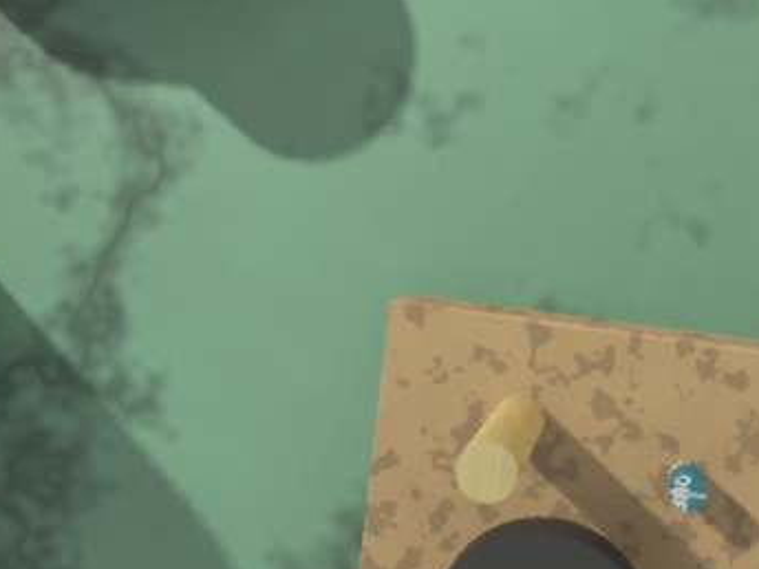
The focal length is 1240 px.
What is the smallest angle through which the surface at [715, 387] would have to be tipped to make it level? 0°
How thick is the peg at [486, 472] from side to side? 0.7 centimetres
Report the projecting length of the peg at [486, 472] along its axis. 3.6 centimetres
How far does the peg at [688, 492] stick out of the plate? 0.9 centimetres
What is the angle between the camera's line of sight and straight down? 13°
